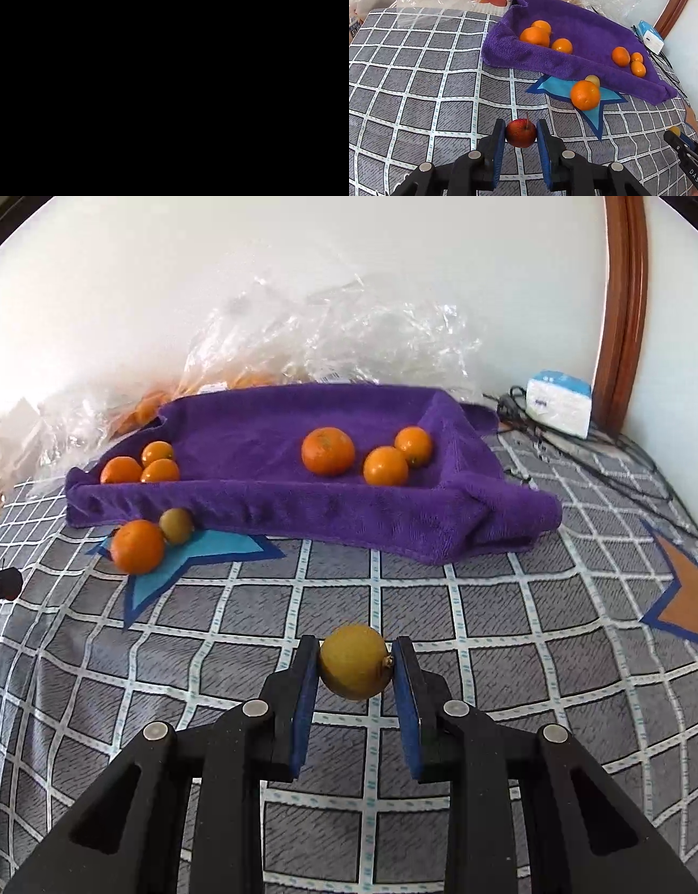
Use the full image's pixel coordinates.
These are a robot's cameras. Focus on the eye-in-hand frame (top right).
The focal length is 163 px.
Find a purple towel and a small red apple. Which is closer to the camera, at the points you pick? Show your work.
Purple towel: at (589, 36), depth ≈ 32.1 cm
Small red apple: at (521, 132), depth ≈ 11.1 cm
Depths: 11.1 < 32.1
Answer: small red apple
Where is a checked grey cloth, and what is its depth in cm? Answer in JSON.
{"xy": [417, 71], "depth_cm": 17.2}
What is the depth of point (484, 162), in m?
0.075
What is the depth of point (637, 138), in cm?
18.6
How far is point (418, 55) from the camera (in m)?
0.186
